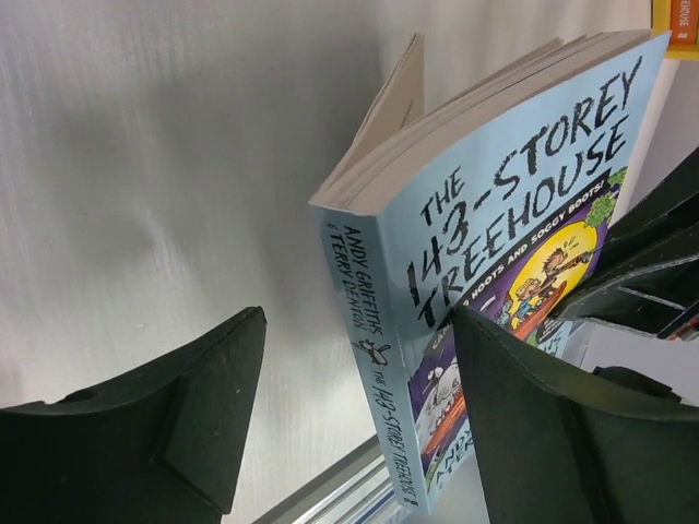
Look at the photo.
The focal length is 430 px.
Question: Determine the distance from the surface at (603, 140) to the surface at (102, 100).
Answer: 171mm

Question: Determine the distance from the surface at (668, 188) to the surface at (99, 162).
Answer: 265mm

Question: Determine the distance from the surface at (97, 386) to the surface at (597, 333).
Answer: 865mm

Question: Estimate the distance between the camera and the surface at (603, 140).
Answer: 154mm

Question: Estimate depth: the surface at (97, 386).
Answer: 80mm

